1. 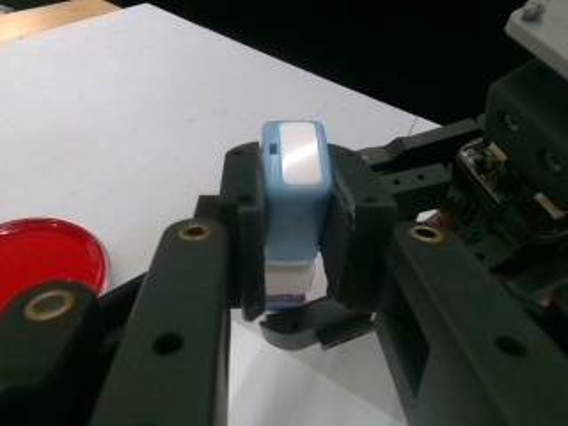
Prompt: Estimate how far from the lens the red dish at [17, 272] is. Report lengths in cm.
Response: 18.6

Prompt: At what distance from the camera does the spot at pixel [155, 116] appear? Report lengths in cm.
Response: 33.2

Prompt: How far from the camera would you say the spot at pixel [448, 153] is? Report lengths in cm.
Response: 17.0

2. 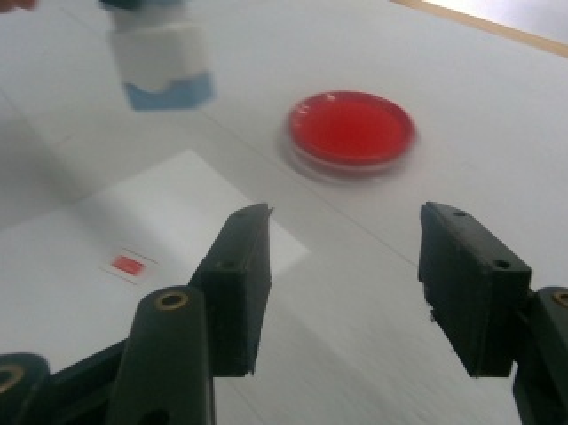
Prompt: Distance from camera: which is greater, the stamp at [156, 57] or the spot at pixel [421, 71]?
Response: spot at pixel [421, 71]

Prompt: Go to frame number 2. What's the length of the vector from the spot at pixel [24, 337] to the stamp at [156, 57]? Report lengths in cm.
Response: 11.6

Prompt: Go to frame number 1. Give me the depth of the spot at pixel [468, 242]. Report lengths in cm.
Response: 16.0

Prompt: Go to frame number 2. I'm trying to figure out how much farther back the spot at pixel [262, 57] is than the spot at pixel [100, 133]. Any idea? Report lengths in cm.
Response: 7.6

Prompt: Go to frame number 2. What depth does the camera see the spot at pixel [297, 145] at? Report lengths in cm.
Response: 21.7

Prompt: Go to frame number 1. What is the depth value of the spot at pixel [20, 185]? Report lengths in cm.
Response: 24.0

